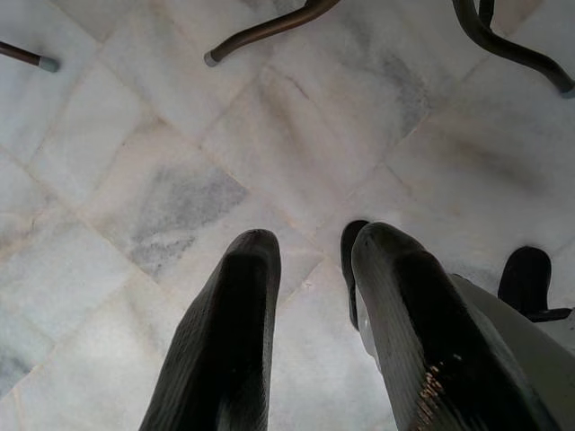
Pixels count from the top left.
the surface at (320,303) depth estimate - 0.662 m
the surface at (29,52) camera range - 0.684 m
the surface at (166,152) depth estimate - 0.695 m
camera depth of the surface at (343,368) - 0.659 m
